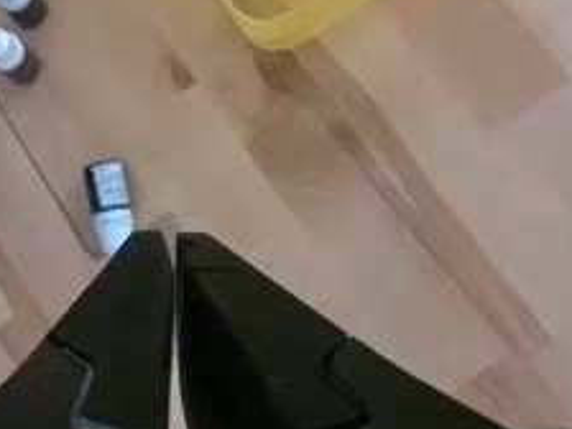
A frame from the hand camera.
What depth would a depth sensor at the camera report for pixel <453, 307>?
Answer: 0.375 m
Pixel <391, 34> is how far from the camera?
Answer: 0.392 m
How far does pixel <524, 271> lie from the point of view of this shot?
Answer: 0.376 m
